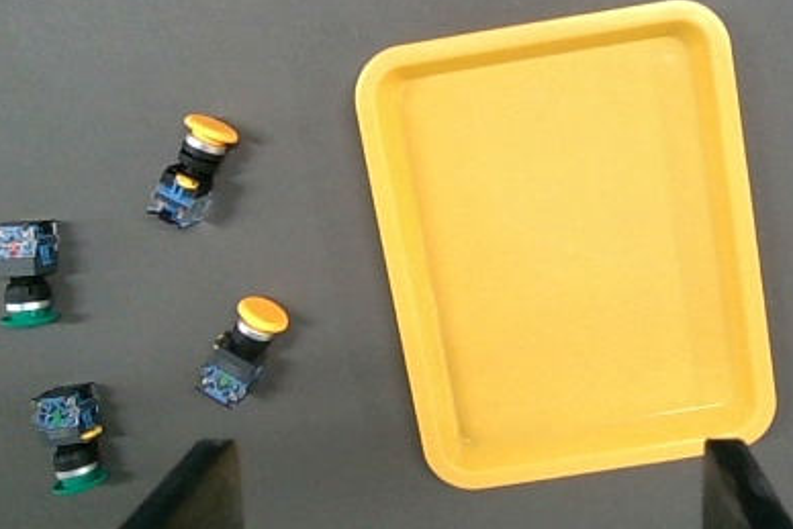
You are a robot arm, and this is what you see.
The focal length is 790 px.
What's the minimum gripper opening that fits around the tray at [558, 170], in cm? The physical width of the tray at [558, 170] comes out to 26 centimetres.
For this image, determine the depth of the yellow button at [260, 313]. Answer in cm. The estimated depth of the yellow button at [260, 313] from the camera is 59 centimetres.
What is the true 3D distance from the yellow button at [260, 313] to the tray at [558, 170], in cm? The estimated distance from the tray at [558, 170] to the yellow button at [260, 313] is 25 centimetres.
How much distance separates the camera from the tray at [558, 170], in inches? From the lens, the tray at [558, 170] is about 23 inches away.
